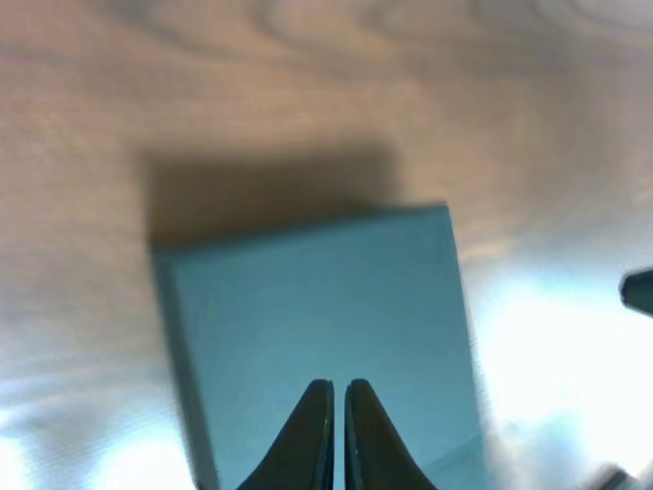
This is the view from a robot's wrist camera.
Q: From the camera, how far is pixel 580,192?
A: 54.9 cm
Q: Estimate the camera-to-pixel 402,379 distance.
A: 30.9 cm
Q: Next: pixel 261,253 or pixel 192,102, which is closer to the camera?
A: Pixel 261,253
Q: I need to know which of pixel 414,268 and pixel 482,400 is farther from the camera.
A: Pixel 482,400
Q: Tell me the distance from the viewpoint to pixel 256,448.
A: 25.9 cm
